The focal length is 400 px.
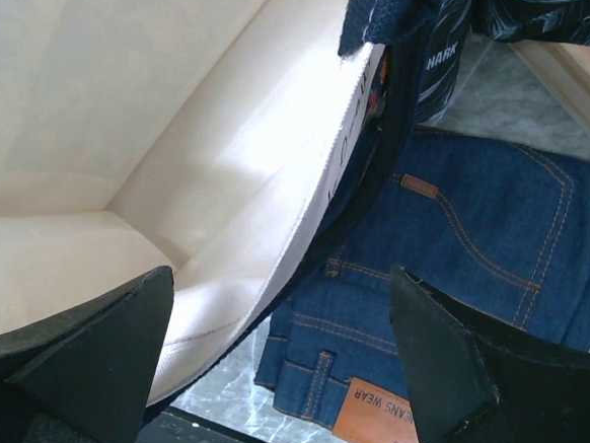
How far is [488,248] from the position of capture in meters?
0.299

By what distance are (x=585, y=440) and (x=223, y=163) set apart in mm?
340

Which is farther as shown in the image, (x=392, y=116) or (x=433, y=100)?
(x=433, y=100)

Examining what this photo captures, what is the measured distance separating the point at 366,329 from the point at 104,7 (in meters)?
0.294

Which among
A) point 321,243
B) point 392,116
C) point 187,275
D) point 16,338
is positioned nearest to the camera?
point 16,338

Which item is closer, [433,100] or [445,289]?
[433,100]

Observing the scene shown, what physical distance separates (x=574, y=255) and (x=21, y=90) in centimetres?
38.2

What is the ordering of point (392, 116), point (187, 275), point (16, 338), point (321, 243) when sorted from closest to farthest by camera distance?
point (16, 338) < point (392, 116) < point (321, 243) < point (187, 275)

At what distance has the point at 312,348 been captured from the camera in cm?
32.2

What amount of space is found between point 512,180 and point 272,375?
0.796ft

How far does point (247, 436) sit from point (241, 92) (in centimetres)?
31.6

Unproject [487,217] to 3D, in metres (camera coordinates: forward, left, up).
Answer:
(0.299, -0.144, 0.003)

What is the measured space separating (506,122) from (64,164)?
353 mm

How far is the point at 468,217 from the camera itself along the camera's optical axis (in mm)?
302

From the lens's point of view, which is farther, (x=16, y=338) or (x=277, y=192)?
(x=277, y=192)

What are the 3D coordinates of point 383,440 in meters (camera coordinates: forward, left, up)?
(0.309, -0.070, -0.172)

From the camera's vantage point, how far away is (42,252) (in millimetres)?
236

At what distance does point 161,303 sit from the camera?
0.135 m

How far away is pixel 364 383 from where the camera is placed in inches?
12.41

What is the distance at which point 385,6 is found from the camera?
0.101 meters

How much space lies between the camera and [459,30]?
0.211 metres

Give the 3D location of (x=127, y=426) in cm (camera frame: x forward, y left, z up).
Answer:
(10.7, 4.6, -5.6)

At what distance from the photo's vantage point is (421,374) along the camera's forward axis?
11.0cm
